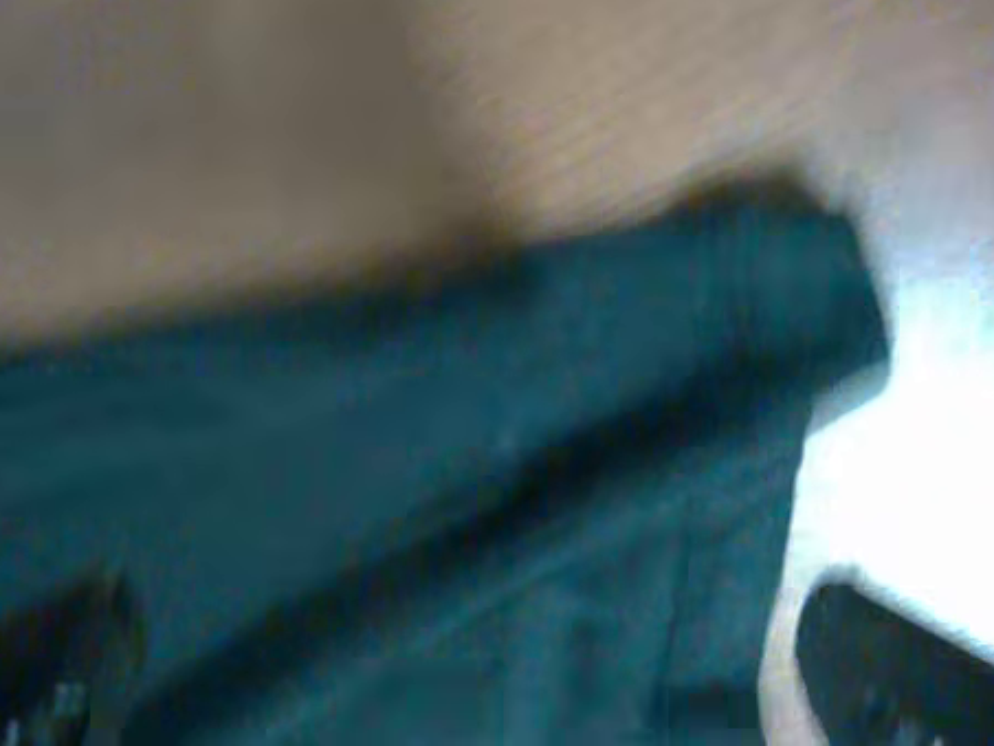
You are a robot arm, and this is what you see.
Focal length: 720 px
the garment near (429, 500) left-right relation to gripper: Left
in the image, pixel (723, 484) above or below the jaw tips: Above
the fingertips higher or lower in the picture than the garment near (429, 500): Lower
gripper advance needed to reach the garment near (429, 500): 3 in
